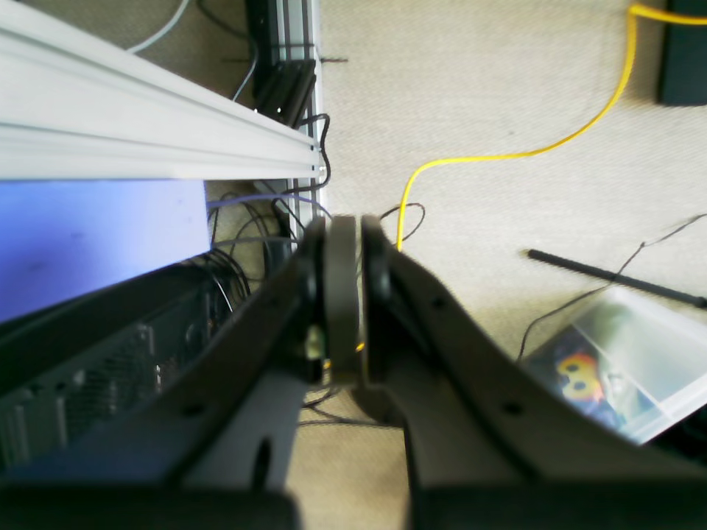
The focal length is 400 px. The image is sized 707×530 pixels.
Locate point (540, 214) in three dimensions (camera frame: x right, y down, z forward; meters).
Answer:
(0.341, -0.092, 0.732)

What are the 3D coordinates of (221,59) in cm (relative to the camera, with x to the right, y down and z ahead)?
(-22.3, -34.6, 68.0)

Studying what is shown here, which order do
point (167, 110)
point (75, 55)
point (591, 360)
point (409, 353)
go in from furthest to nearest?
point (591, 360)
point (167, 110)
point (75, 55)
point (409, 353)

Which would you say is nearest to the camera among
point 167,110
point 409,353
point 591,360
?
point 409,353

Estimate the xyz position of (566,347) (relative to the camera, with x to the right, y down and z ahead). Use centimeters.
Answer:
(39.3, 15.2, 74.0)

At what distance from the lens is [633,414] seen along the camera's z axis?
0.557 meters

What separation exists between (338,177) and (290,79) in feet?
0.626

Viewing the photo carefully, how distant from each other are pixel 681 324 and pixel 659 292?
0.169m

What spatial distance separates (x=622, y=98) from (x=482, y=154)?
24.6cm

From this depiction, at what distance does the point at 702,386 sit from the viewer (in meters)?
0.484

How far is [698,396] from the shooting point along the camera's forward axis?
480 mm

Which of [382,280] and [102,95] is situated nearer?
[382,280]

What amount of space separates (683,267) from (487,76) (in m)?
0.502

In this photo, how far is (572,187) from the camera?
718 millimetres

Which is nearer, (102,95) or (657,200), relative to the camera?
(102,95)

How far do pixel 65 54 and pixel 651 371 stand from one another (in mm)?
719

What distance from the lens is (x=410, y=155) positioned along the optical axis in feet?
2.376

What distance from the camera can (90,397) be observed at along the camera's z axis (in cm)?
42.7

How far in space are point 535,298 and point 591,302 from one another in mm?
102

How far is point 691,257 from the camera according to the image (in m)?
0.730

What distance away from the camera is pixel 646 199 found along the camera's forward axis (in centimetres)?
71.3

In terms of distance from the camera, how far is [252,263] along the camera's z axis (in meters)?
0.788

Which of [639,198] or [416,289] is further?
[639,198]
